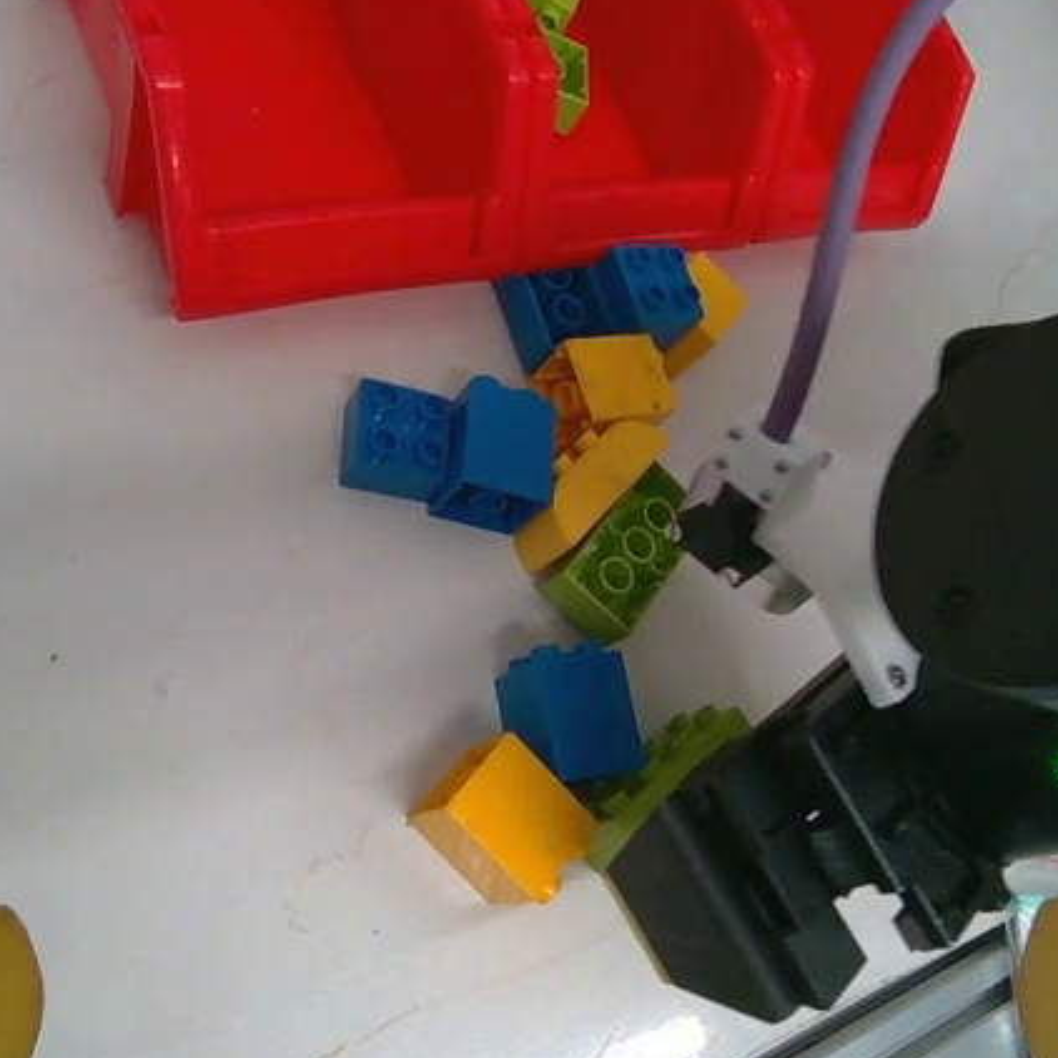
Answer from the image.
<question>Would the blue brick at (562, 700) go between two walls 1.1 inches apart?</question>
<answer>No.</answer>
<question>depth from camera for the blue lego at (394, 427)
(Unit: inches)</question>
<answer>12.5</answer>
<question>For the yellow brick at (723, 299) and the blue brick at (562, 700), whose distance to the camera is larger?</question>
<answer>yellow brick</answer>
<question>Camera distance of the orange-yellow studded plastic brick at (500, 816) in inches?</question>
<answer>11.1</answer>
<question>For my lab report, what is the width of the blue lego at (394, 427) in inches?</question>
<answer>1.3</answer>
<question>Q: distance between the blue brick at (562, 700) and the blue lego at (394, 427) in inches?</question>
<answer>4.0</answer>
